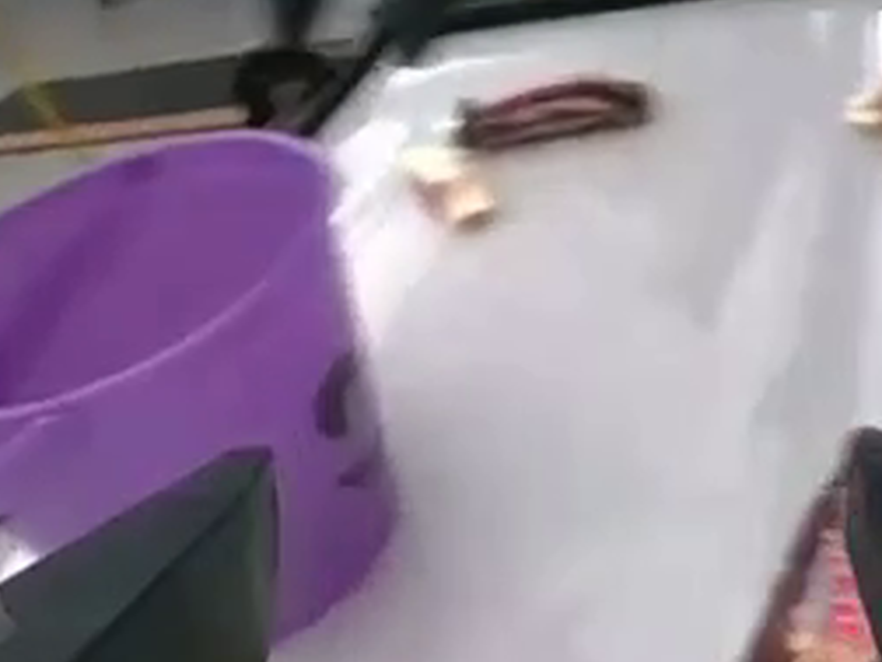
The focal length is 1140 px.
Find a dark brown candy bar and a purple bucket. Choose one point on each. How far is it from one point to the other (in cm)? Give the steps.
Dark brown candy bar: at (586, 106), depth ≈ 56.3 cm
Purple bucket: at (82, 316), depth ≈ 39.6 cm
Offset in the image plane ≈ 21.8 cm
Depth offset = 56.3 - 39.6 = 16.7 cm
Total distance = sqrt(offset in the image plane^2 + depth offset^2) = sqrt(21.8^2 + 16.7^2) = 27.5 cm
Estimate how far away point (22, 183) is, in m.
3.15
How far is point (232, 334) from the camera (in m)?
0.28
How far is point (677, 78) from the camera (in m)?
0.59
